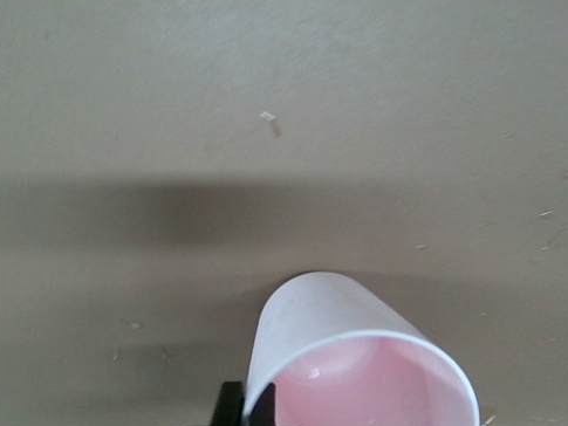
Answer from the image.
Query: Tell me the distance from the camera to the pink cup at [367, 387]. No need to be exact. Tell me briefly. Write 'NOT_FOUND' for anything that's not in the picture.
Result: About 8 inches.
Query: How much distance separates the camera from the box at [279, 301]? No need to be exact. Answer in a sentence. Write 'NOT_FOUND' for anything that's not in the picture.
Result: NOT_FOUND
